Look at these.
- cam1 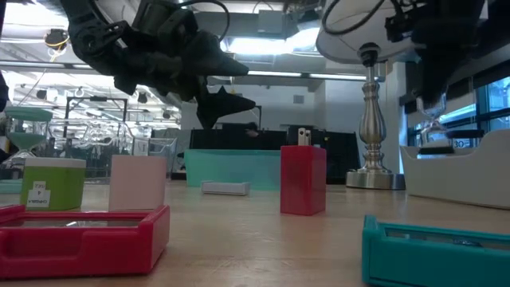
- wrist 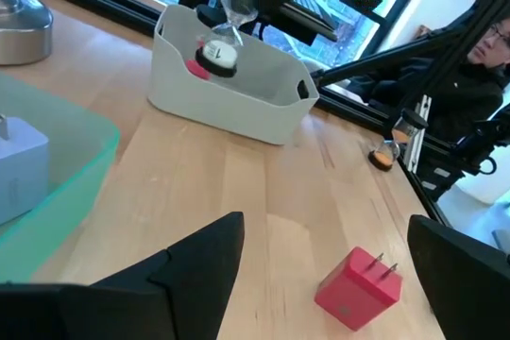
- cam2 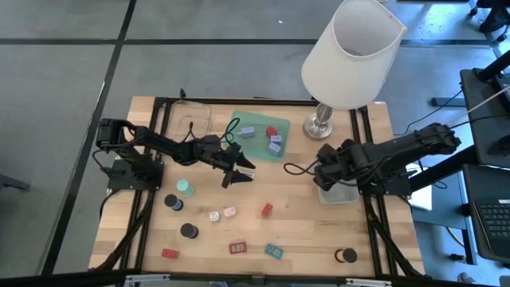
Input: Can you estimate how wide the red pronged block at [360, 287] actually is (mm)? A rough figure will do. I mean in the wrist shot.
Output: 62 mm
